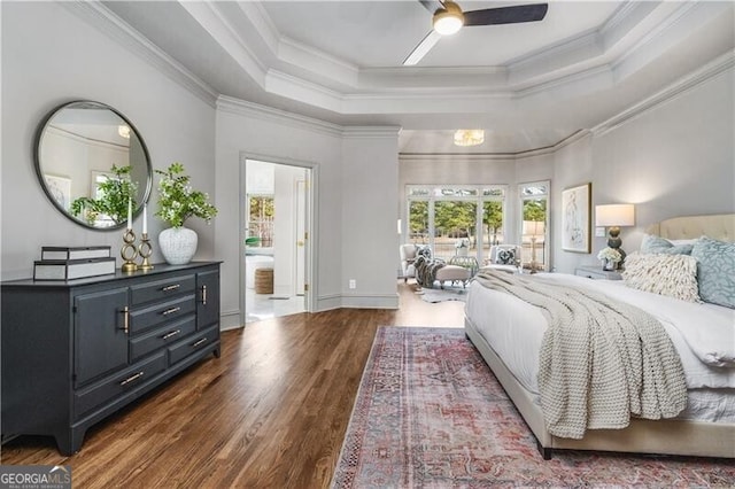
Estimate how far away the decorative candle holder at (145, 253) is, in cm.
269.1
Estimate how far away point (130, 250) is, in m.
2.480
